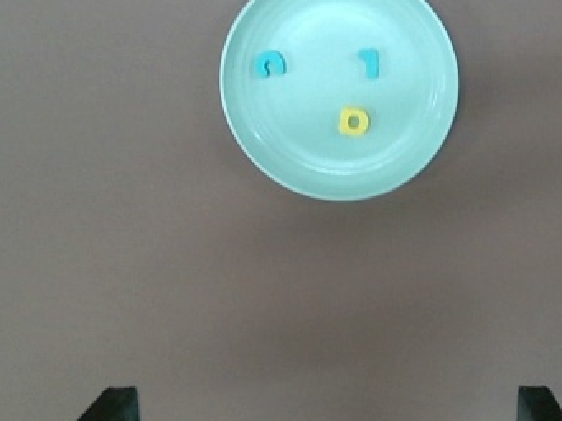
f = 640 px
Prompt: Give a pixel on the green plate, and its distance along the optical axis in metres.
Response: 318,154, 0.561 metres

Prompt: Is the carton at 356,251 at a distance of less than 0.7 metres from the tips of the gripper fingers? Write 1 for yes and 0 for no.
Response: I don't see a carton.

